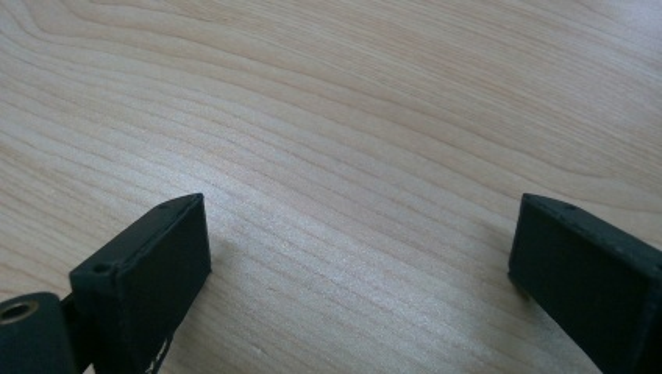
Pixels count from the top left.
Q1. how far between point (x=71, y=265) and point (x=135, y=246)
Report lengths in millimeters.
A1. 57 mm.

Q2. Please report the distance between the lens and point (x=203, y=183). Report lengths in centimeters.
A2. 11.2 cm.

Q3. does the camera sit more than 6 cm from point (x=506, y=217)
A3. Yes.

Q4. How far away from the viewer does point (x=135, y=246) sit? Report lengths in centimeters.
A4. 6.1 cm.

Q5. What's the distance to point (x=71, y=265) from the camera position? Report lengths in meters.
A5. 0.099 m.

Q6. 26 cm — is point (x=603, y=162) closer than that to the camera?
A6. Yes.

